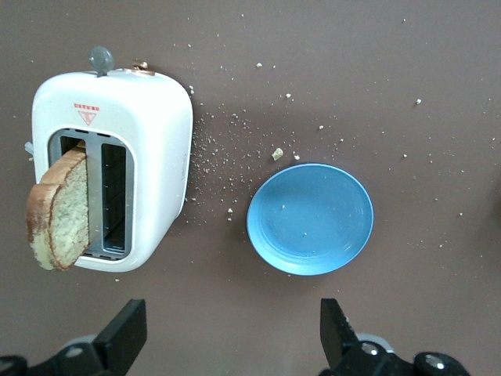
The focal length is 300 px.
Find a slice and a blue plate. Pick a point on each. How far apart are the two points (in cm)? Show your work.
Slice: at (58, 207), depth ≈ 27.0 cm
Blue plate: at (310, 215), depth ≈ 49.3 cm
Difference across the image ≈ 26.9 cm
Depth difference = 49.3 − 27.0 = 22.3 cm
Straight-line distance = √(difference across the image² + depth difference²) = √(26.9² + 22.3²) = 34.9 cm
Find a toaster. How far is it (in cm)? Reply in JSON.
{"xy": [131, 113], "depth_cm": 28.7}
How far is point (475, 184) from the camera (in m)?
0.469
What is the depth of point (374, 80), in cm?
41.8
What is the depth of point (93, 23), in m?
0.402
